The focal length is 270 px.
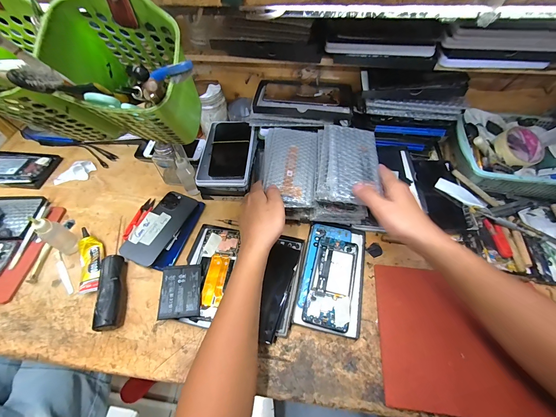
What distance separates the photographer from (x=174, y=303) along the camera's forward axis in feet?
1.388

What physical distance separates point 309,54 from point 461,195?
38.2 cm

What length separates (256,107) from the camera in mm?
526

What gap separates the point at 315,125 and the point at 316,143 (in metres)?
0.057

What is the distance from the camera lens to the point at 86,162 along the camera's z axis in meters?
0.622

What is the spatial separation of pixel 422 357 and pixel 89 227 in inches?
24.68

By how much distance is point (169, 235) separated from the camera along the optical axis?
507 mm

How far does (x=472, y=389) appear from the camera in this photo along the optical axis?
356 mm

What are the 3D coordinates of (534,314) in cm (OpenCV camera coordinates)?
(28.9, 12.0, 29.9)

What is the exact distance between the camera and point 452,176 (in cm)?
52.7

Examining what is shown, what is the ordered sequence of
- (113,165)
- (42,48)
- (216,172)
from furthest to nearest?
(216,172)
(113,165)
(42,48)

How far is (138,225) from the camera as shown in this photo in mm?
515

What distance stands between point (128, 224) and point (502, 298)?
605 mm

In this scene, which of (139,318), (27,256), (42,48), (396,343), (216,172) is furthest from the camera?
(216,172)

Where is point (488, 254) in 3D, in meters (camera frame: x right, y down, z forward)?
(0.365, 0.080, 0.462)

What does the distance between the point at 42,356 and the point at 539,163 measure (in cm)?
93.5

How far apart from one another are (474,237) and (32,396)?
83.5 cm

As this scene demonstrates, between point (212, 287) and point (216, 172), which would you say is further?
point (216, 172)

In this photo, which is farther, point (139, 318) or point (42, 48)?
point (139, 318)

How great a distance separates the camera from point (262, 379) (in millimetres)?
379

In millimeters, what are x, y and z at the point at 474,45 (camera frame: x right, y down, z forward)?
(305, -253, 412)

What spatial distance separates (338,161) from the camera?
0.457 m

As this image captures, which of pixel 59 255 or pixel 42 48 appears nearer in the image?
pixel 42 48
